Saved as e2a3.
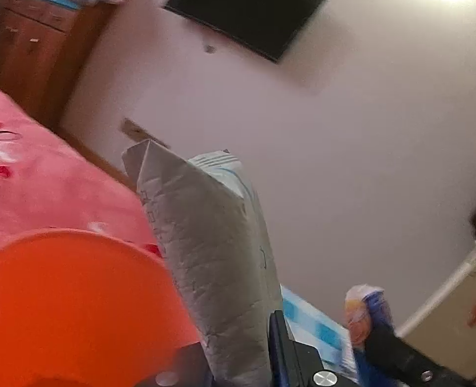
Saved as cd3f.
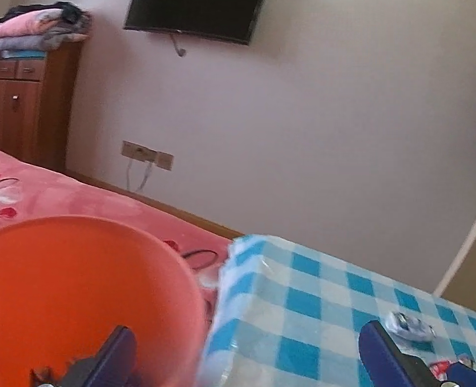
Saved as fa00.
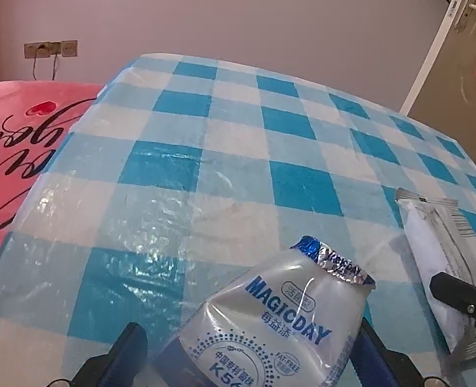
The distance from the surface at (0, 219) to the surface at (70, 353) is 0.27 meters.
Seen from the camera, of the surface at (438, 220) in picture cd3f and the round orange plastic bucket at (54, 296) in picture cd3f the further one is the surface at (438, 220) in picture cd3f.
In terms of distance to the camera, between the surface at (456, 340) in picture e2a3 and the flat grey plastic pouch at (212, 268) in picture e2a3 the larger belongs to the surface at (456, 340) in picture e2a3.
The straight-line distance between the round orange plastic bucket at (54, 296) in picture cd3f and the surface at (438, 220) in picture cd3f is 1.70 meters.
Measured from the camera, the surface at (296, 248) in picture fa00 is 0.11 meters away.
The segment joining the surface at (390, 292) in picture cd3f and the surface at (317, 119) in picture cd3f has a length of 1.07 meters.
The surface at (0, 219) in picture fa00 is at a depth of 0.28 meters.
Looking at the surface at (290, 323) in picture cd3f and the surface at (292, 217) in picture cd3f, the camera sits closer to the surface at (290, 323) in picture cd3f.
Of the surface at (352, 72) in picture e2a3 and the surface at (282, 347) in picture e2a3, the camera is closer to the surface at (282, 347) in picture e2a3.
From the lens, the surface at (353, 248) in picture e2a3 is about 1.53 meters away.
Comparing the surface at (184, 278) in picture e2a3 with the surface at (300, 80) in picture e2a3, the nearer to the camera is the surface at (184, 278) in picture e2a3.
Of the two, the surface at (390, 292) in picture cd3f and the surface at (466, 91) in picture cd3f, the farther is the surface at (466, 91) in picture cd3f.
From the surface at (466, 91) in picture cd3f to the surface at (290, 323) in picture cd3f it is 1.52 meters.
